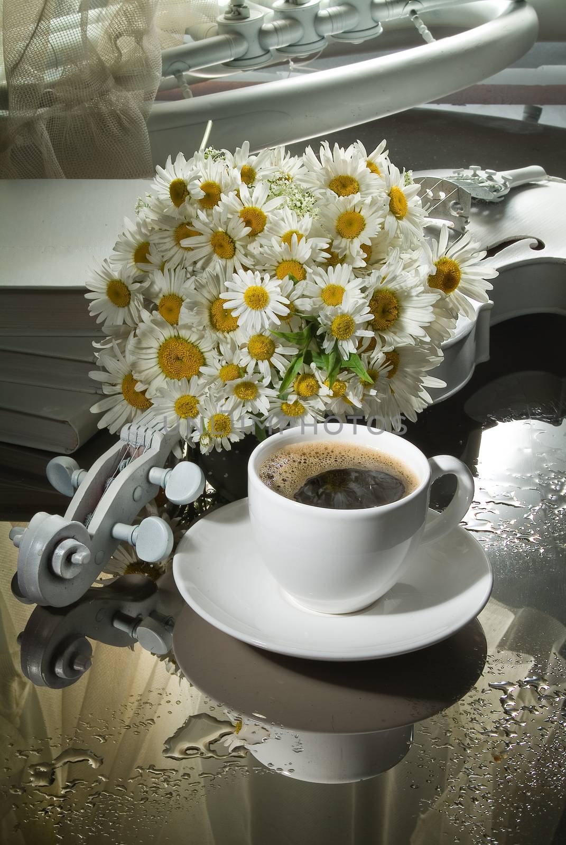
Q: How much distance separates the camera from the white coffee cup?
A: 0.569 m
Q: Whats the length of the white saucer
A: 0.147 m
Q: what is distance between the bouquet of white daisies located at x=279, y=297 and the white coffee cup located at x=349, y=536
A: 0.127 m
